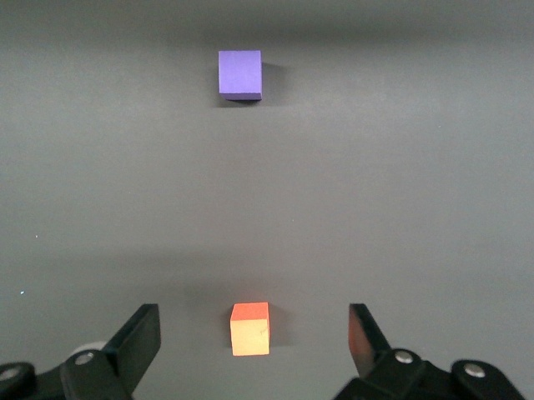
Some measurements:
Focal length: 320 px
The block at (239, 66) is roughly 6.5 cm across.
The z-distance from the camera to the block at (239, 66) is 48.7 cm.
